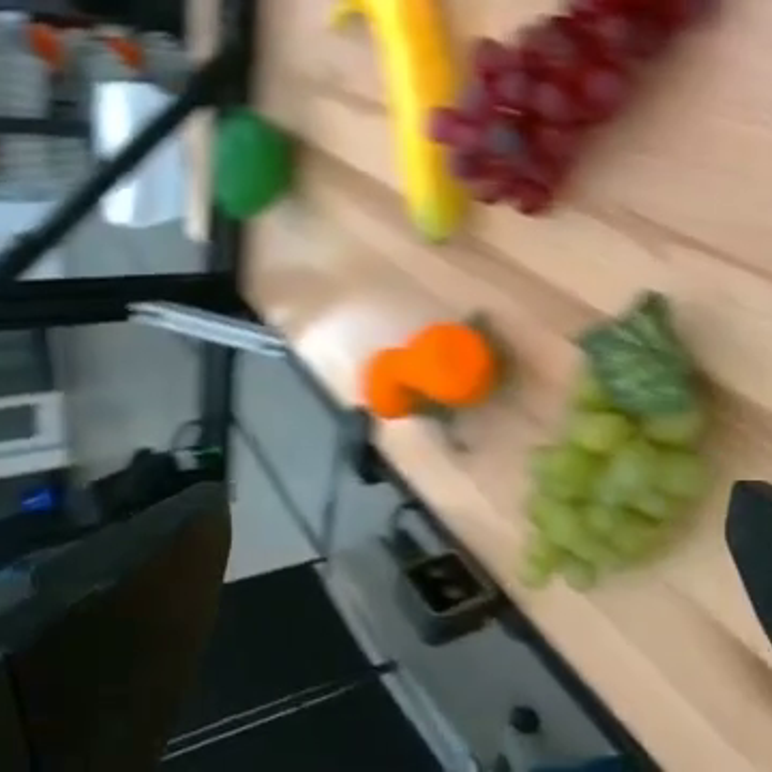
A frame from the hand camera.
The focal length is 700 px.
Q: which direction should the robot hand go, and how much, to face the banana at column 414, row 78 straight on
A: left: 0.009 m; up: 0.082 m
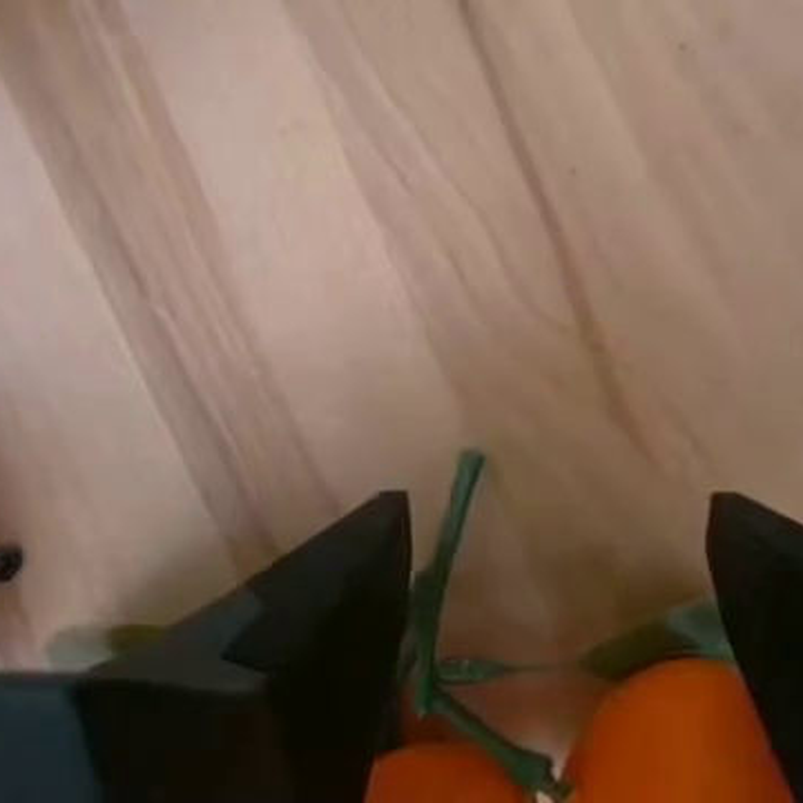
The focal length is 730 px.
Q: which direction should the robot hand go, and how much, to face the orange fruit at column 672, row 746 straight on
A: right: 0.013 m; down: 0.018 m
